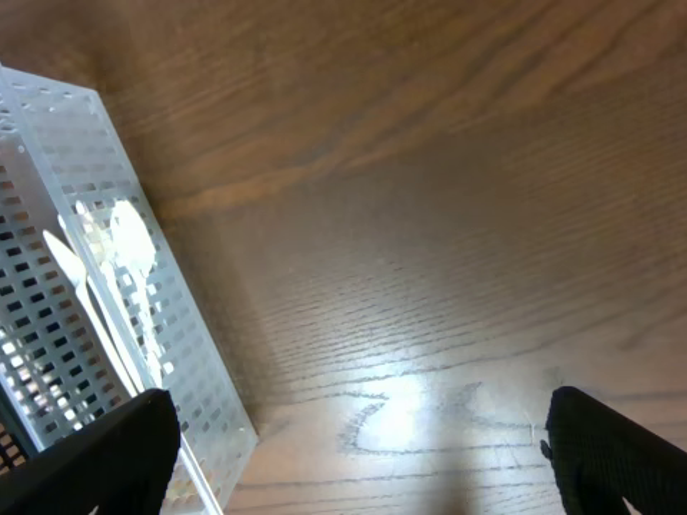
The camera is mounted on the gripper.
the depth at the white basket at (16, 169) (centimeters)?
38.0 cm
